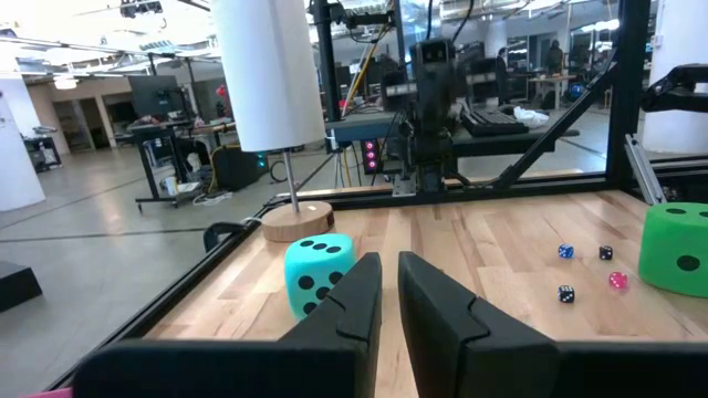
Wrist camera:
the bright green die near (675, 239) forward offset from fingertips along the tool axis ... 23.8 cm
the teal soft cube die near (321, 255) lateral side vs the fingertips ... left
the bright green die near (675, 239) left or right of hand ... right
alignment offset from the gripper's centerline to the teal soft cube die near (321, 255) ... left by 5.0 cm, down by 13.3 cm
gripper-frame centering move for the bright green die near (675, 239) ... right by 32.0 cm, down by 10.6 cm
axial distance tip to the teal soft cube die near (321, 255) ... 25.2 cm
